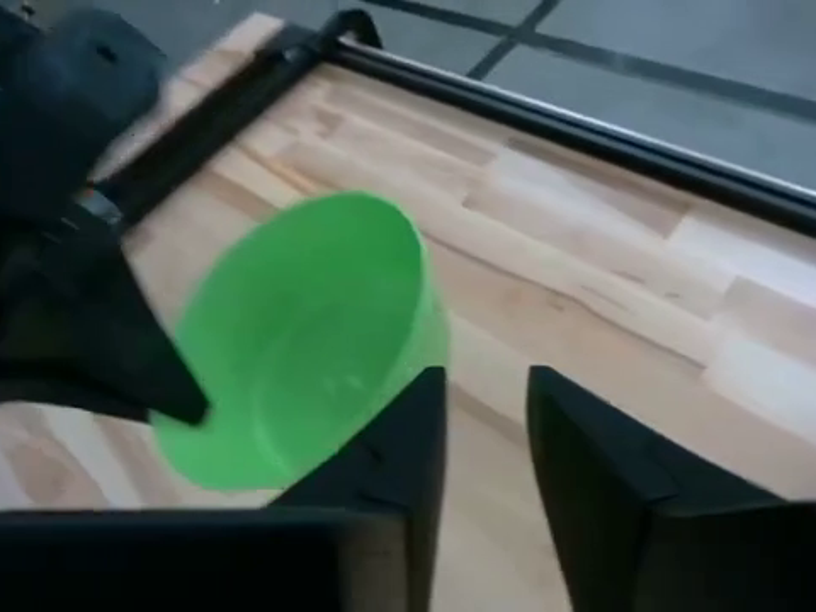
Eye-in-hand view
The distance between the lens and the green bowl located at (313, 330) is 9.6 in.
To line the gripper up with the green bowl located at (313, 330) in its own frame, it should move 2.7 in to the left and 1.6 in down.
